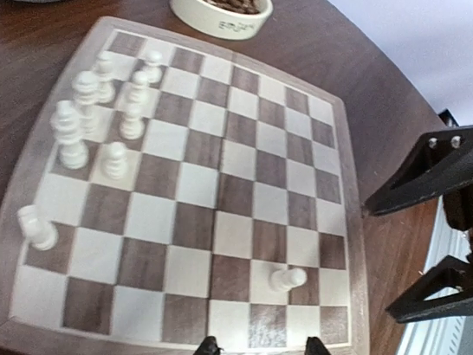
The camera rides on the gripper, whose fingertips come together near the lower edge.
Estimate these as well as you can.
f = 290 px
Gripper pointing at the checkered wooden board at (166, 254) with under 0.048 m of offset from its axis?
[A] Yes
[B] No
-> [B]
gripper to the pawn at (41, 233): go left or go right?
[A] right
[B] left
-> [B]
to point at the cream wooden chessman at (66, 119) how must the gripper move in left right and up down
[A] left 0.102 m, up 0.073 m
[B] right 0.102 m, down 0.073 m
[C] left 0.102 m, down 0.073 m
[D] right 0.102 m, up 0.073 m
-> [A]
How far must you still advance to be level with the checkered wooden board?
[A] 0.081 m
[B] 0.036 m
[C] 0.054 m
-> [A]
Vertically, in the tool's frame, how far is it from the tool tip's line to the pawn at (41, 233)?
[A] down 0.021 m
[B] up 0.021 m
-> [B]
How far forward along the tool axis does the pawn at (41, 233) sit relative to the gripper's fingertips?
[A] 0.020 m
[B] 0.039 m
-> [B]
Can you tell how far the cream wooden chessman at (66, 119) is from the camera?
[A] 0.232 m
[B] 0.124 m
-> [B]
